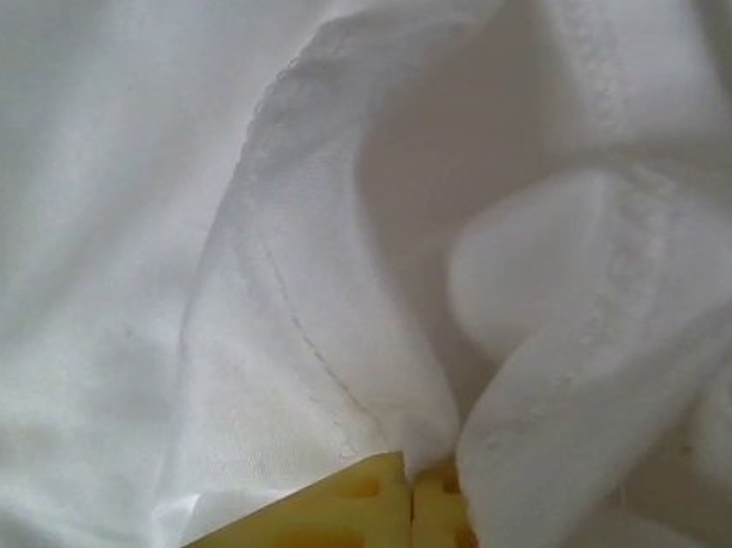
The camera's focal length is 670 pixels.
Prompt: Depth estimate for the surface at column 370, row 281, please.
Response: About 3.8 in

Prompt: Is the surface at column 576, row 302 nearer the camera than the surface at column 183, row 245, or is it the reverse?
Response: The surface at column 576, row 302

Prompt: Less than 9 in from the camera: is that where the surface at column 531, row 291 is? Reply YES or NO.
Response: YES

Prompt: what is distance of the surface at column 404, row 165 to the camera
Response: About 4.2 in

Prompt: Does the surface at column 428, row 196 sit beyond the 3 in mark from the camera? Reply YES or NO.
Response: YES

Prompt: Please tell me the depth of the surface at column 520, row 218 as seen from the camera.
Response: About 4.0 in

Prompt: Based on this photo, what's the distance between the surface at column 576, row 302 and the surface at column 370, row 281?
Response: About 1.2 in

